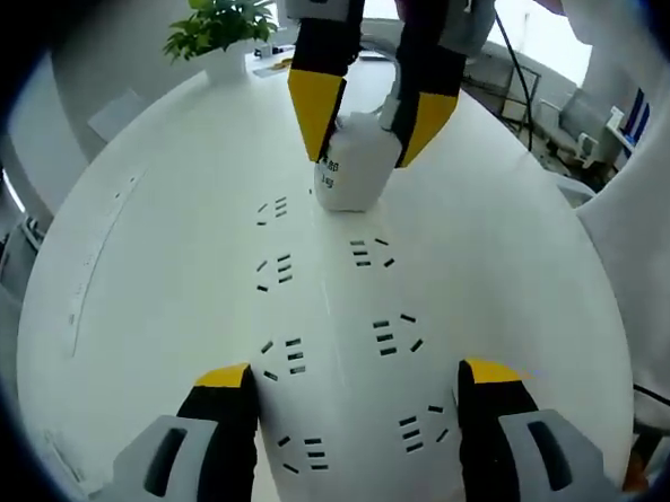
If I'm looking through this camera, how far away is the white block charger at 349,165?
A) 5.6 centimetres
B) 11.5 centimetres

B) 11.5 centimetres

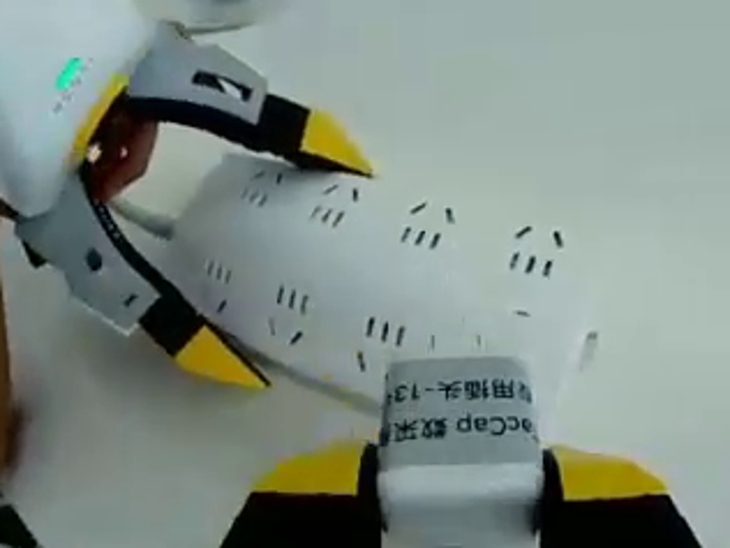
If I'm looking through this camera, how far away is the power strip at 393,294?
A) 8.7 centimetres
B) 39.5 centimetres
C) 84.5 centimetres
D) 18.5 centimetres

D) 18.5 centimetres

